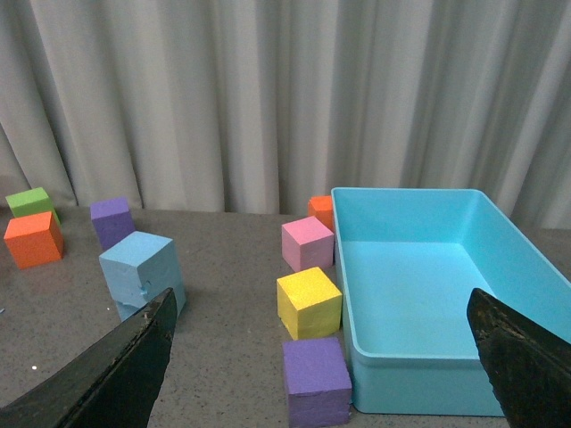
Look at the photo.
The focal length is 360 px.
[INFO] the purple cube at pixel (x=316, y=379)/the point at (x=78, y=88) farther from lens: the point at (x=78, y=88)
